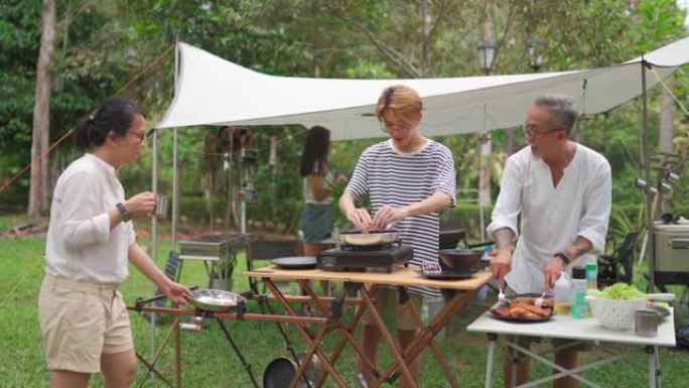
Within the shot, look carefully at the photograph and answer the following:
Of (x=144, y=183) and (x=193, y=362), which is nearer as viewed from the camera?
(x=193, y=362)

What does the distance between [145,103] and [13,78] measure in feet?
13.3

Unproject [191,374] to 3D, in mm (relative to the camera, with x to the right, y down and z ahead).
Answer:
(-975, 1152, 4449)

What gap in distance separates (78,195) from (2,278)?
7.07 meters

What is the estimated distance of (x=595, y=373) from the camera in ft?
14.7

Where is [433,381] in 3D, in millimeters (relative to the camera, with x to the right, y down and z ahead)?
(541, 1137, 4227)

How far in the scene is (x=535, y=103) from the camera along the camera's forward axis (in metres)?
2.64

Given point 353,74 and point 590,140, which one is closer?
point 353,74

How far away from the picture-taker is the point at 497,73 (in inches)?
447

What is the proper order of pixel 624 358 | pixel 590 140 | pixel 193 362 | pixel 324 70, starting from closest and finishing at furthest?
pixel 624 358 < pixel 193 362 < pixel 324 70 < pixel 590 140

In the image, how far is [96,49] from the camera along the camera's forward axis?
1533 centimetres

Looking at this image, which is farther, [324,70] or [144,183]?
[144,183]

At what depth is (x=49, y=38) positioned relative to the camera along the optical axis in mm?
14859

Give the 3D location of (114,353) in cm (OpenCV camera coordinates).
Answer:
(-82, 57, 249)

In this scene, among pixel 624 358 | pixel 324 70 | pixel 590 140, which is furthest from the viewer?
pixel 590 140

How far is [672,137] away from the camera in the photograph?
11.1 meters

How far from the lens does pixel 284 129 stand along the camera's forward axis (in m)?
14.5

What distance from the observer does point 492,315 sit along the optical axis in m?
2.36

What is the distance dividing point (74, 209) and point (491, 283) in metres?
3.84

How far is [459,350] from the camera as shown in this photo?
5125 mm

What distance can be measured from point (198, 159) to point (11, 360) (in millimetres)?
13371

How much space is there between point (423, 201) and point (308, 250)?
125 inches

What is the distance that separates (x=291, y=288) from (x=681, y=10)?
6.00 m
